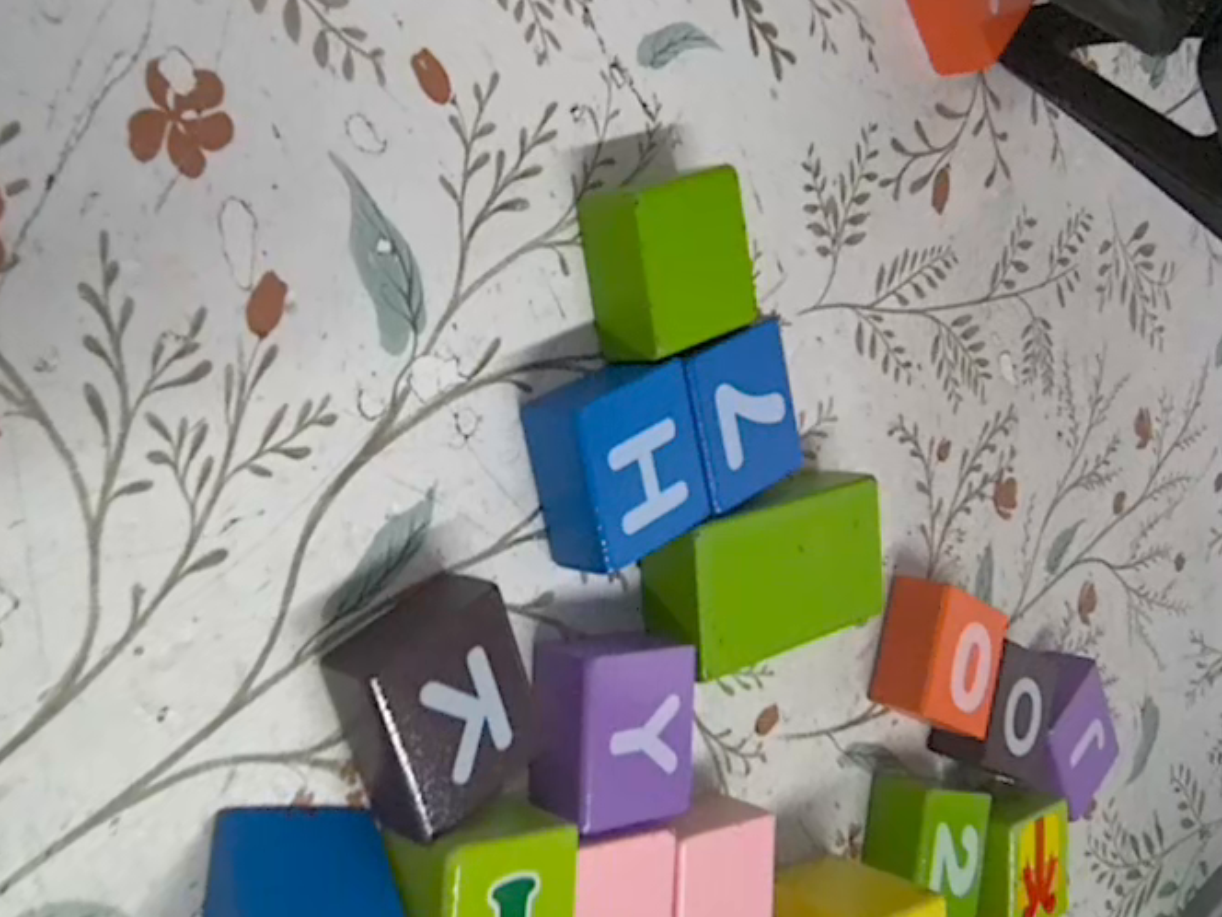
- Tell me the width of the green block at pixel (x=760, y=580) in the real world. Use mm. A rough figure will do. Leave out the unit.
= 32
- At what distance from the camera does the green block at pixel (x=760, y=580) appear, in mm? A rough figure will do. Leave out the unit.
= 252
